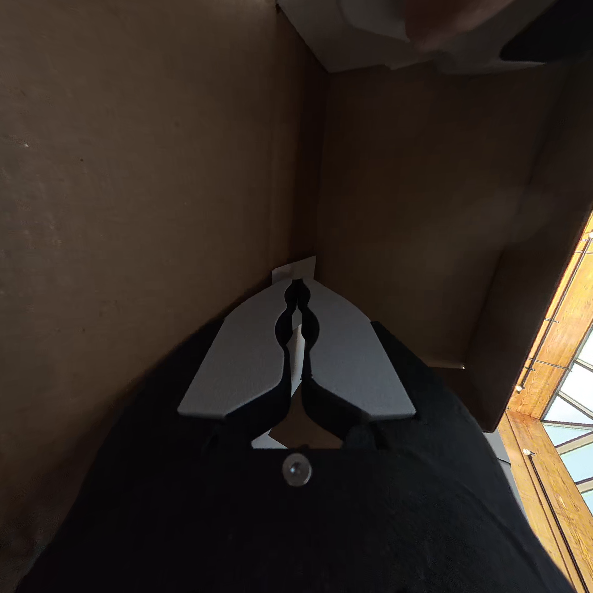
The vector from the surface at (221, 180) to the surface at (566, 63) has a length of 0.129 meters.
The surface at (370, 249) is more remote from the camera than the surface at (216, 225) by 0.058 meters.
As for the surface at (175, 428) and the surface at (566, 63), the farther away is the surface at (566, 63).
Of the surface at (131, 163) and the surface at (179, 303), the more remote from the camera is the surface at (179, 303).
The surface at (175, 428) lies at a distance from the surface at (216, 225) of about 0.066 meters.
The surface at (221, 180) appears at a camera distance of 0.088 meters.
